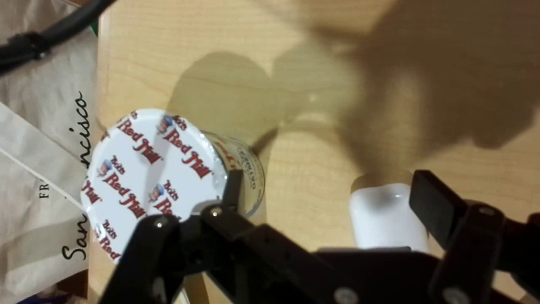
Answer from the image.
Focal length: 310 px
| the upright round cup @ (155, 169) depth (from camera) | 16.9 centimeters |
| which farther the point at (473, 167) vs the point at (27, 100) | the point at (27, 100) |
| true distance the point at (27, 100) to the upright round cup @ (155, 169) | 24.7 centimeters |
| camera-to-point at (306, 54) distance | 22.6 centimeters |
